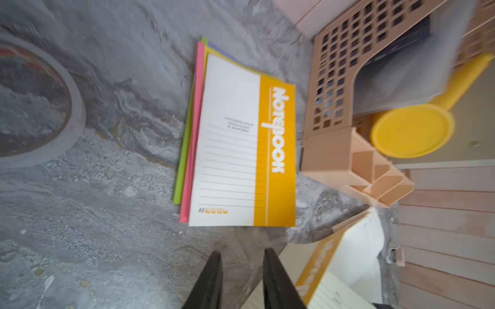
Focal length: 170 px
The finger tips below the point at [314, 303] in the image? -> No
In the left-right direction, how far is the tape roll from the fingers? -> 14.3 cm to the left
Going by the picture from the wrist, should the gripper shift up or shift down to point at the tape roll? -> Up
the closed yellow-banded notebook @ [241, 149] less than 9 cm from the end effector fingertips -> No
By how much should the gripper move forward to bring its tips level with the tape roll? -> 8.2 cm
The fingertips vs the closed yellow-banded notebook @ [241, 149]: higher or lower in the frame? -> Lower
